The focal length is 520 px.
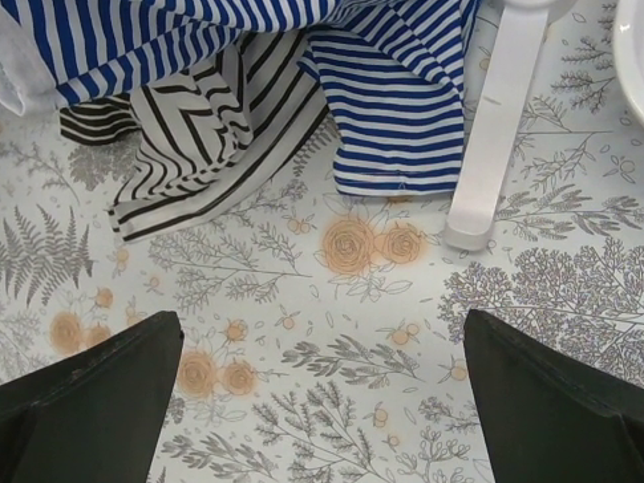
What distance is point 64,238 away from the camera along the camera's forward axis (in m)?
0.495

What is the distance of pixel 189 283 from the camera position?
44.3 cm

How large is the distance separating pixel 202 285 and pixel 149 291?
5.5 centimetres

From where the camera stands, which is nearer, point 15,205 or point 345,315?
point 345,315

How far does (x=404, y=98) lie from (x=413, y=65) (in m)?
0.023

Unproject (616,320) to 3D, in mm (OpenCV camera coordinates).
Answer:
(189, 51, 329)

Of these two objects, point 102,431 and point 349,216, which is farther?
point 349,216

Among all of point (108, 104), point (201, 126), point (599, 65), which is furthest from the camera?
point (108, 104)

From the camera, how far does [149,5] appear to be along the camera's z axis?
0.201m

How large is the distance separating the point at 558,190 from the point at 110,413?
1.056 ft

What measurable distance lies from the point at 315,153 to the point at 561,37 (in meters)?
0.188

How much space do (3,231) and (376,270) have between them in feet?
1.274

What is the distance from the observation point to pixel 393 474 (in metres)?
0.374

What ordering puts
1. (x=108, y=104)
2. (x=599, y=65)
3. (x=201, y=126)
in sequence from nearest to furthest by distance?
(x=599, y=65) → (x=201, y=126) → (x=108, y=104)

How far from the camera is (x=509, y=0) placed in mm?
340

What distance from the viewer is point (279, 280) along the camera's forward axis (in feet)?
1.358

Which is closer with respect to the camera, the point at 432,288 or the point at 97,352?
the point at 97,352

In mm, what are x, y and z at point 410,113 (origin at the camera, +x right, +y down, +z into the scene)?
(61, -88, 362)

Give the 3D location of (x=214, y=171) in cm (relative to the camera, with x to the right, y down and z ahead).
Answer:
(-8.0, -5.2, 39.3)

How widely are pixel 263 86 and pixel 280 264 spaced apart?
142mm

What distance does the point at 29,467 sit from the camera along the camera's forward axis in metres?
0.074

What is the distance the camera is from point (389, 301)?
0.382 m

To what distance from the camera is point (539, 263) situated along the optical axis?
0.347 m
